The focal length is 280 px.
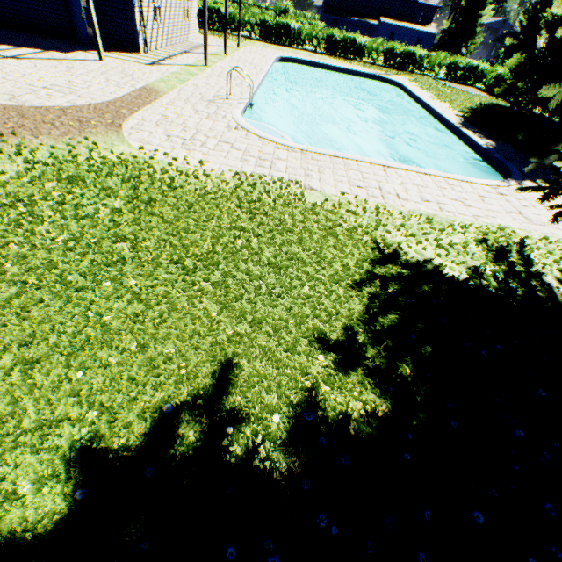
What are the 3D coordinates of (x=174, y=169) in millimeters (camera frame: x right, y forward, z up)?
(-2234, 5883, 2326)

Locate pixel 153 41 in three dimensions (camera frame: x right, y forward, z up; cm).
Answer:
(-677, 1488, 1267)

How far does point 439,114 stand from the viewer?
1531 centimetres

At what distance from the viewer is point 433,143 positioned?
51.0ft

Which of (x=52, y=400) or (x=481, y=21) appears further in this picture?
(x=481, y=21)

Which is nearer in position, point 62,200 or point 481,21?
point 62,200

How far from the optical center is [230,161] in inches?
266

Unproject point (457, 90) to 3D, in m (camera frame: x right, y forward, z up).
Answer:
(14.55, 23.11, 15.63)

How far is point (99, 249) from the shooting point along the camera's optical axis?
3.89 meters

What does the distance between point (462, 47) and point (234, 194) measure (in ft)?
207

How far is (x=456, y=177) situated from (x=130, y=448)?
9.87 metres

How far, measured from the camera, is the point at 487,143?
12219 millimetres

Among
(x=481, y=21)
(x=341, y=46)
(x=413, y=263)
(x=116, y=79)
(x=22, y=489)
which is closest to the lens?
(x=22, y=489)

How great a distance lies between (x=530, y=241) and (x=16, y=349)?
9.08 meters

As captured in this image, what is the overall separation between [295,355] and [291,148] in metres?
6.62

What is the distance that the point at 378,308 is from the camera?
13.1ft

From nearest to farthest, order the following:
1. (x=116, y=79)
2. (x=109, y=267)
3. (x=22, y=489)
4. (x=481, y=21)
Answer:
(x=22, y=489), (x=109, y=267), (x=116, y=79), (x=481, y=21)

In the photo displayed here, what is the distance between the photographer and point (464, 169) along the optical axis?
41.1ft

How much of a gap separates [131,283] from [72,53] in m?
14.5

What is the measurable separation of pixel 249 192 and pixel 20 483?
5145 millimetres

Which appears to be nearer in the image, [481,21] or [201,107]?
[201,107]

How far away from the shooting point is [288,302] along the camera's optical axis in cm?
379

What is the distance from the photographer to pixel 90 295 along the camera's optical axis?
333 centimetres
